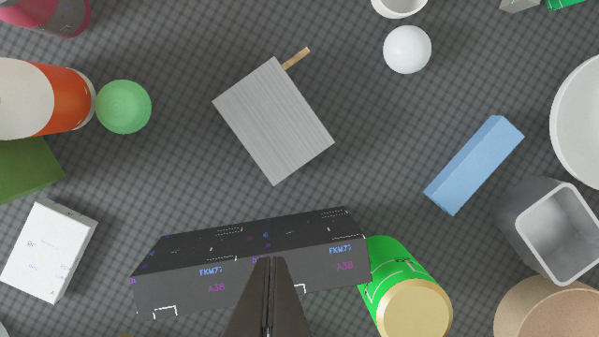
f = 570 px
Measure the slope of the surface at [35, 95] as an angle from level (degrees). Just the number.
67

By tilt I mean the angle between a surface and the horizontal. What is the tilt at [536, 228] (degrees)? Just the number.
0

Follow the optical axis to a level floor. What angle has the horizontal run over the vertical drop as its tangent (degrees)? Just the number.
7

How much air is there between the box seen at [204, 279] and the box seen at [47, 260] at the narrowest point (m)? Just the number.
0.056

